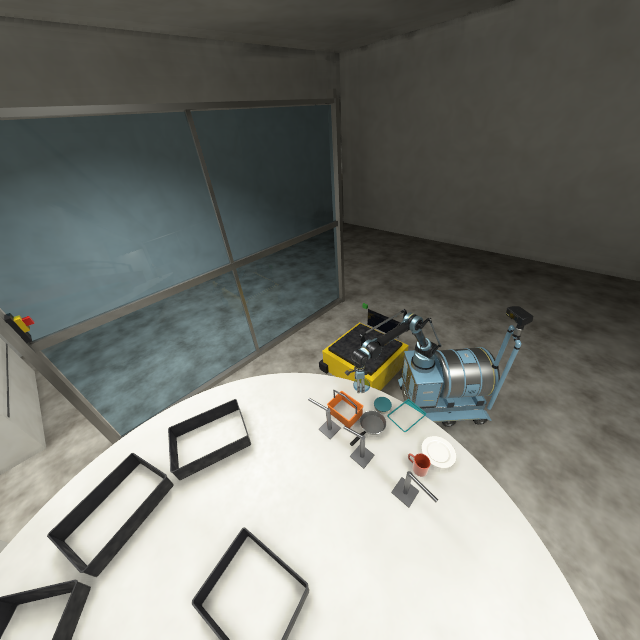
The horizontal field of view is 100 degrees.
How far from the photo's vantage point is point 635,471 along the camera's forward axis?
6.964ft

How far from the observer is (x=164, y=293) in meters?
2.412

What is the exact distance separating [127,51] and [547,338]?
6.665m

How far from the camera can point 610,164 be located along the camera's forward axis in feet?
12.795

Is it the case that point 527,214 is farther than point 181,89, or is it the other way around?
point 527,214

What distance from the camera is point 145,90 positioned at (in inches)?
151.44

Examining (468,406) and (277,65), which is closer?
(468,406)

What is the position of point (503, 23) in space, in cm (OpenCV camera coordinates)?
(273.0, -441.2, 398.4)

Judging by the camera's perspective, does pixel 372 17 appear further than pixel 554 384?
Yes

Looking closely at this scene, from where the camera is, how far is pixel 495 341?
341.8cm

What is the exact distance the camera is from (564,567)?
1720mm

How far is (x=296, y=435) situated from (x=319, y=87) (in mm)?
7039

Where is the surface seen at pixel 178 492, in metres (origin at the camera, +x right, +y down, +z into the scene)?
(-0.760, 0.926, 1.437)

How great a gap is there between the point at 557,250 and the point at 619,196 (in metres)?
1.017

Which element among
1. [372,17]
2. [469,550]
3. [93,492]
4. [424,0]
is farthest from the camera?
[372,17]

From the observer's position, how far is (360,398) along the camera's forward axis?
182.8cm

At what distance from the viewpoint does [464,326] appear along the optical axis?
3.702 meters

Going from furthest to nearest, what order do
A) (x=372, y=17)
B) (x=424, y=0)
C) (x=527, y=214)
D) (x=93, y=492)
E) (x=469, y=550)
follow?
(x=527, y=214) → (x=372, y=17) → (x=424, y=0) → (x=93, y=492) → (x=469, y=550)

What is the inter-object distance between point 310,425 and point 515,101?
5836 mm

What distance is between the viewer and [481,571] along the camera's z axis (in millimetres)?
1100

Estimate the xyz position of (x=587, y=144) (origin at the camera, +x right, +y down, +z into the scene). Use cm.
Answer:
(396.0, -259.8, 396.3)

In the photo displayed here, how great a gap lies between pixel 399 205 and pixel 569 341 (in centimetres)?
451.8

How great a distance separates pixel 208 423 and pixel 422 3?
568.0 cm
